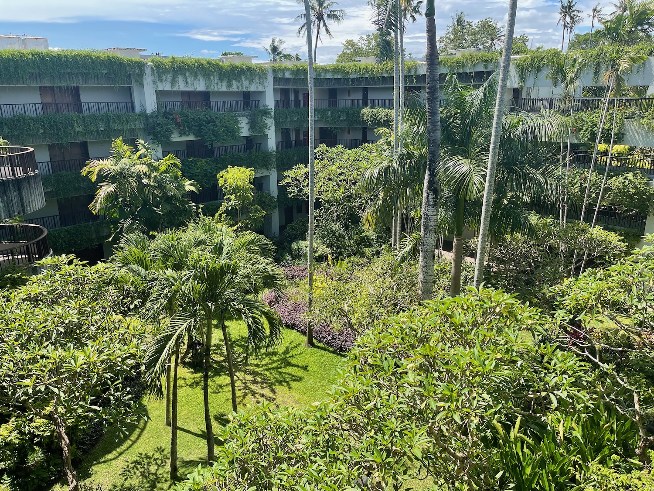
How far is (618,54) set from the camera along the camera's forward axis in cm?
2000

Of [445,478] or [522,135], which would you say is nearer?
[445,478]

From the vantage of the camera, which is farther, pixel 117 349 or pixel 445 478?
pixel 117 349

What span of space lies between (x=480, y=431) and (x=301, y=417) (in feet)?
8.15

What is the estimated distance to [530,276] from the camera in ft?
51.0

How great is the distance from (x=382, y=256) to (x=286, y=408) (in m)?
9.65

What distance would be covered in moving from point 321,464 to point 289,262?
761 inches

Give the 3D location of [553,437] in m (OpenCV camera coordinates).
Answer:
(3.20, 2.72, 6.61)

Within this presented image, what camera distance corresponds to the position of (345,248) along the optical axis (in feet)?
76.7

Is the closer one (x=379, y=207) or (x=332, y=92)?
(x=379, y=207)

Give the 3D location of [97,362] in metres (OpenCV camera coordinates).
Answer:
(-3.55, 1.80, 7.21)

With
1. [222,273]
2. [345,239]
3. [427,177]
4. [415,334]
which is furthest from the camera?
[345,239]

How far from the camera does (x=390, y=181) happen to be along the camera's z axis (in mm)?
13305

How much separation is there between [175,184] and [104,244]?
8560mm

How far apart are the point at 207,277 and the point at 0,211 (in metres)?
6.49

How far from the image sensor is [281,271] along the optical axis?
1223 cm

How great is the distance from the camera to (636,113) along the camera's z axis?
22.0m

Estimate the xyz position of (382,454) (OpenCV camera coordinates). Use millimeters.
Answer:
(665, 2513, 5633)

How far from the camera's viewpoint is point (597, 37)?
2705 centimetres

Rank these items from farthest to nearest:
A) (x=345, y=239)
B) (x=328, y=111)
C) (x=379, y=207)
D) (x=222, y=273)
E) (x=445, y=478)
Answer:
1. (x=328, y=111)
2. (x=345, y=239)
3. (x=379, y=207)
4. (x=222, y=273)
5. (x=445, y=478)

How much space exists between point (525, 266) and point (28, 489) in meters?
14.7

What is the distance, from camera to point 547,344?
6980 mm

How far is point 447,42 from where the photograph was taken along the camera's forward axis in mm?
53438
